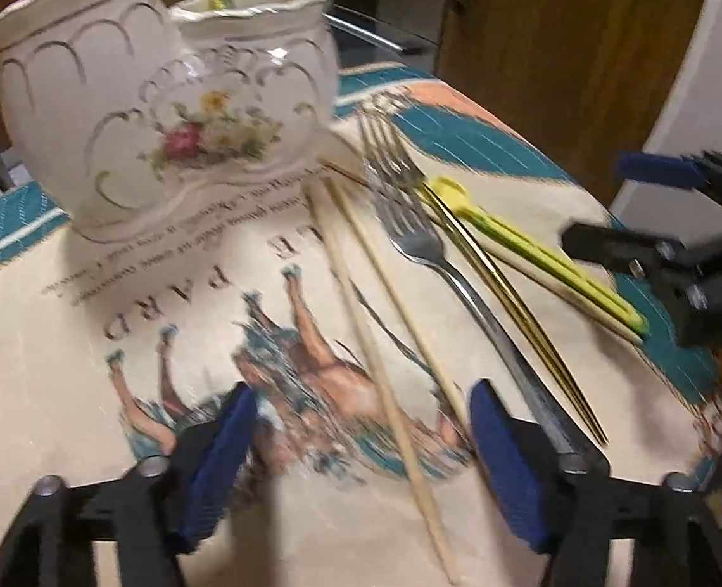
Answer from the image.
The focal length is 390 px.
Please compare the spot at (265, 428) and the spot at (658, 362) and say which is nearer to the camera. The spot at (265, 428).
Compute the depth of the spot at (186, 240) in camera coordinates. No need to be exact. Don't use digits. Eighteen centimetres.
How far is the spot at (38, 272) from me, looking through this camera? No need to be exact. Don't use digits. Sixteen centimetres.
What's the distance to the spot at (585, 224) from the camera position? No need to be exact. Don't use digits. Fourteen centimetres.
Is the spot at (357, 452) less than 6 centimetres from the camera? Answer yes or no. No.
